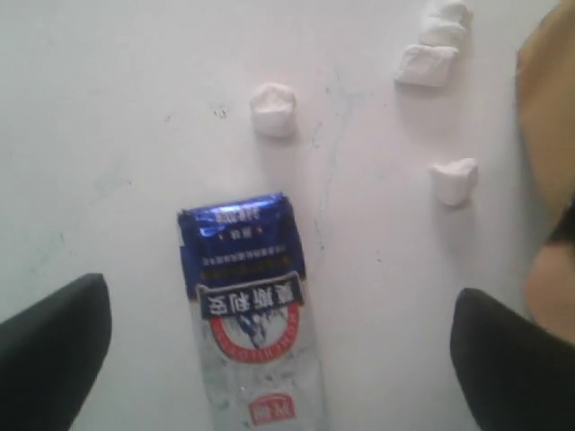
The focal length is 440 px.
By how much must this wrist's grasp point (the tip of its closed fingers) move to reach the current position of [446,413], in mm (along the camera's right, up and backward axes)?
(38, -19, 16)

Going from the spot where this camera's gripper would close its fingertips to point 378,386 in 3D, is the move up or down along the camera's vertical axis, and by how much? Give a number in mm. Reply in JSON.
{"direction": "down", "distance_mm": 60}

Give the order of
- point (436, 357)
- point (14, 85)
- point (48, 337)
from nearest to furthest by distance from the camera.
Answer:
point (48, 337) < point (436, 357) < point (14, 85)

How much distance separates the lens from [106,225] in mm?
203

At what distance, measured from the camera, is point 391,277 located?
218 millimetres

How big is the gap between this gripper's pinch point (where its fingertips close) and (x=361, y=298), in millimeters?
104

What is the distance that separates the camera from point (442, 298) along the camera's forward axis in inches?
4.30

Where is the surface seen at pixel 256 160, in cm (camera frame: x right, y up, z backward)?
(-1.4, 1.7, -21.4)

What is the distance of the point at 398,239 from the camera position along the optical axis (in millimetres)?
220

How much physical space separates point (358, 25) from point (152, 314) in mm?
171

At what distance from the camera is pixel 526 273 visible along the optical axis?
0.746 ft

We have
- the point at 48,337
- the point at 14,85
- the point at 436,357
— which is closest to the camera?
the point at 48,337

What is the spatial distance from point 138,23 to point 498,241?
205 millimetres

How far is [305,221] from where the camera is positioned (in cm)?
21.5

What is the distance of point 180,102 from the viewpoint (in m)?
0.210

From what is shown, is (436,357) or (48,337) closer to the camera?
(48,337)

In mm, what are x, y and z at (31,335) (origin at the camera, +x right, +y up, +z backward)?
(-47, -26, -82)

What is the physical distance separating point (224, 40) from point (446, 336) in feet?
0.549

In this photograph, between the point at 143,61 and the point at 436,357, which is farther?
the point at 143,61

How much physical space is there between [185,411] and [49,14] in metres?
0.190

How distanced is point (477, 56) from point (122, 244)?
0.201 meters

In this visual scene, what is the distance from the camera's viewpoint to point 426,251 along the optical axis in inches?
8.71

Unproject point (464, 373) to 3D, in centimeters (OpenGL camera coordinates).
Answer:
(3.9, -3.8, -9.7)

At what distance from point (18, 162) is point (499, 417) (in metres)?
0.205

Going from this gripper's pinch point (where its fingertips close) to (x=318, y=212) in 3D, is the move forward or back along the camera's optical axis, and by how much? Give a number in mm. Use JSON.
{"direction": "forward", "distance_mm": 96}

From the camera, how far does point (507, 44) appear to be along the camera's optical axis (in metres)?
0.236

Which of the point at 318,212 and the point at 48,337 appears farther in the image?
the point at 318,212
